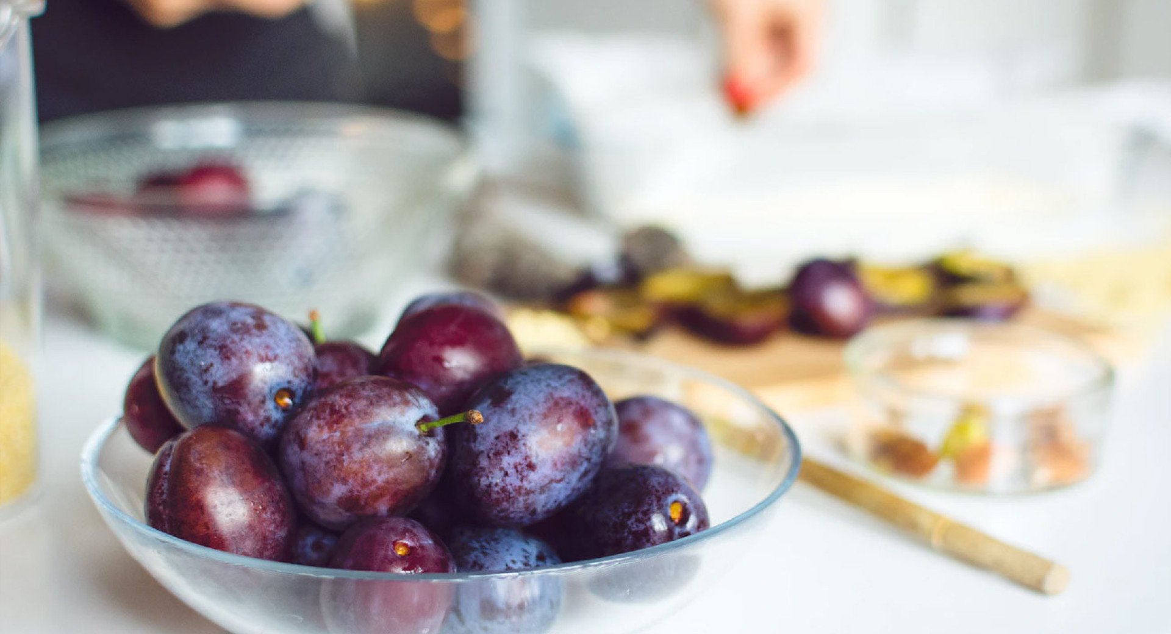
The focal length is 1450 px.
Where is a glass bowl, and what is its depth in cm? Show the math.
Position in the image: (287, 222)
Opposite edges: (44, 222), (466, 194)
Size in pixels = sqrt((466 - 44)**2 + (222 - 194)**2) = 423 px
Physical size ~ 20.6 cm
Depth = focal length * physical size / size in pixels = 1450 * 20.6 / 423 = 70.6 cm
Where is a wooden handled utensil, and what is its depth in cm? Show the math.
Position in the image: (940, 530)
Opposite edges: (802, 467), (1065, 586)
Size in pixels = sqrt((1065 - 802)**2 + (586 - 467)**2) = 289 px
Physical size ~ 9.7 cm
Depth = focal length * physical size / size in pixels = 1450 * 9.7 / 289 = 48.7 cm
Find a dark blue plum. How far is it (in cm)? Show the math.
Position in the image: (530, 445)
Opposite edges: (464, 508), (596, 383)
Size in pixels = sqrt((596 - 464)**2 + (508 - 383)**2) = 182 px
Physical size ~ 5.1 cm
Depth = focal length * physical size / size in pixels = 1450 * 5.1 / 182 = 40.6 cm
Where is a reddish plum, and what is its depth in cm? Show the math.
Position in the image: (363, 452)
Opposite edges: (290, 486), (437, 417)
Size in pixels = sqrt((437 - 290)**2 + (486 - 417)**2) = 162 px
Physical size ~ 4.4 cm
Depth = focal length * physical size / size in pixels = 1450 * 4.4 / 162 = 39.4 cm
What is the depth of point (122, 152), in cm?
80.2
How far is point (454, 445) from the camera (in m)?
0.407
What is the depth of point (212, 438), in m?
0.393
